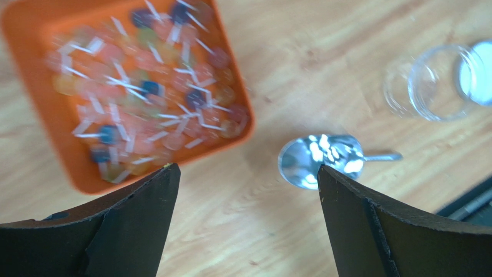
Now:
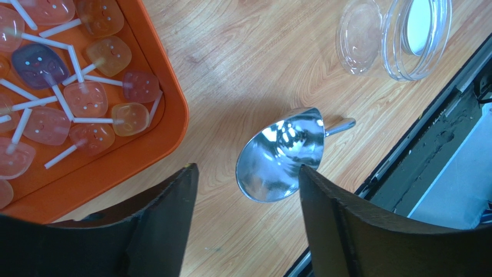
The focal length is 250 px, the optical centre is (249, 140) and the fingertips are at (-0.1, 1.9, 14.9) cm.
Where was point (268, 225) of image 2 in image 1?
[314, 229]
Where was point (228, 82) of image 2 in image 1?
[290, 115]
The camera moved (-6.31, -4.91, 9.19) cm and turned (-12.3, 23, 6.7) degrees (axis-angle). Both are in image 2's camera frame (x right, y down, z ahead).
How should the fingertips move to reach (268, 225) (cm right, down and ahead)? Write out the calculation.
Same point in image 1: (314, 229)
Lens distortion: small
With the camera's turn undone = (314, 229) rotated by (12.3, -23, -6.7) degrees = (217, 168)
Shift in y = 168 − 225 = -57 px
Pixels from centre = 168 − 140 = 28 px
Depth = (focal length × move down − pixels from centre × move ahead) ÷ shift = (250 × (-4.91) − 28 × 9.19) ÷ (-57) = (-1227.5 − 257.32) ÷ (-57) = -1484.82 ÷ (-57) = 26.0 cm
Right of the camera = (x − centre x) × depth ÷ focal length = (268 − 249) × 26.0 ÷ 250 = 2.0 cm
Down from the camera = (y − centre y) × depth ÷ focal length = (225 − 140) × 26.0 ÷ 250 = 8.8 cm
Offset = (right, down, depth) − fingertips = (2.0, 8.8, 26.0) − (-0.1, 1.9, 14.9) = (2.1, 6.9, 11.1) cm
Would closing now pinch that exact spot? no
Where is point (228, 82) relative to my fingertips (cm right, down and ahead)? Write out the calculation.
Same point in image 1: (290, 115)
Lens distortion: small
With the camera's turn undone = (290, 115) rotated by (12.3, -23, -6.7) degrees = (181, 58)
Shift in x = 181 − 228 = -47 px
Pixels from centre = 181 − 249 = -68 px
Depth = (focal length × move right − pixels from centre × move ahead) ÷ shift = (250 × (-6.31) − (-68) × 9.19) ÷ (-47) = (-1577.5 − (-624.92)) ÷ (-47) = -952.58 ÷ (-47) = 20.3 cm
Right of the camera = (x − centre x) × depth ÷ focal length = (228 − 249) × 20.3 ÷ 250 = -1.7 cm
Down from the camera = (y − centre y) × depth ÷ focal length = (82 − 140) × 20.3 ÷ 250 = -4.7 cm
Offset = (right, down, depth) − fingertips = (-1.7, -4.7, 20.3) − (-0.1, 1.9, 14.9) = (-1.6, -6.6, 5.4) cm
Would closing now pinch that exact spot? no
